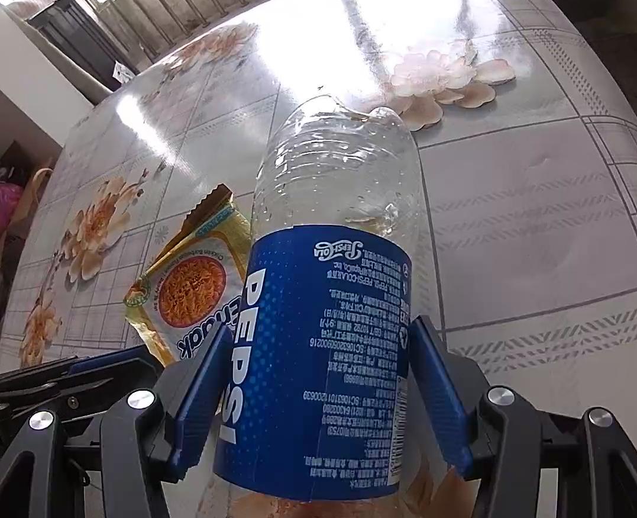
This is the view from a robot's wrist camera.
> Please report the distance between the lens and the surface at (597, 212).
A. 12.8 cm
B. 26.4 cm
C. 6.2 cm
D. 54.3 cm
A.
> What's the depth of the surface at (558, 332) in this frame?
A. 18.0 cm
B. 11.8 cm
B.
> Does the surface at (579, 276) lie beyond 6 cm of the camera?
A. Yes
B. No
A.
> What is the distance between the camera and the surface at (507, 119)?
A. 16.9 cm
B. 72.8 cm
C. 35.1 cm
A.
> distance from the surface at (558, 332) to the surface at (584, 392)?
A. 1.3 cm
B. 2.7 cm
B.
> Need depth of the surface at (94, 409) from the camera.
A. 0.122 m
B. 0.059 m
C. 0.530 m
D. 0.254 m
A.
